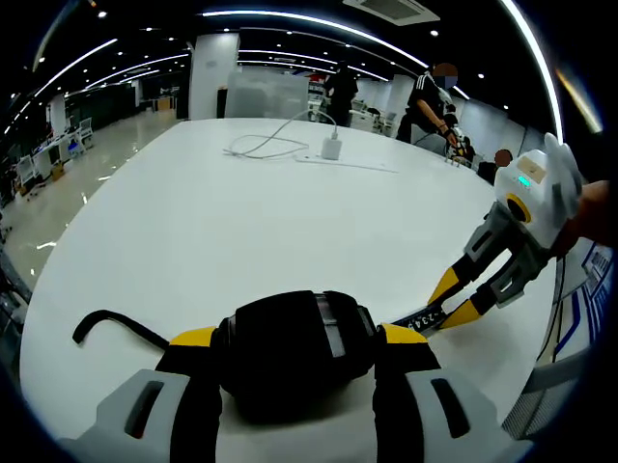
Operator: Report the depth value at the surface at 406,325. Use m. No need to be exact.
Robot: About 0.15 meters
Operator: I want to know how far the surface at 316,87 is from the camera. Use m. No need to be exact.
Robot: About 4.57 meters
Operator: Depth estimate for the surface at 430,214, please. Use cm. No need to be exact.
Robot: About 36 centimeters
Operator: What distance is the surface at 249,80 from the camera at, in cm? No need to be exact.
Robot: About 79 centimeters
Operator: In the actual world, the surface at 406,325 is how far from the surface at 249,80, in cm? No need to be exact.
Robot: About 115 centimeters
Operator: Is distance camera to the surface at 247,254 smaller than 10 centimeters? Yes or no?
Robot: No
